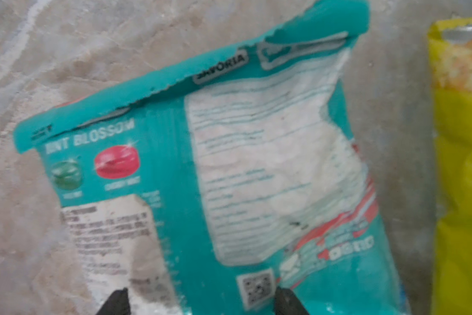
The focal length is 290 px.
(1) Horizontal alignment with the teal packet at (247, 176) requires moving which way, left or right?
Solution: right
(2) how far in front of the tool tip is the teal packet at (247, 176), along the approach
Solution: roughly 12 mm
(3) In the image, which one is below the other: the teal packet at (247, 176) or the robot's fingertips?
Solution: the robot's fingertips
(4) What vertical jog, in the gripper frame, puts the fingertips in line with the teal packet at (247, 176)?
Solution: up 38 mm
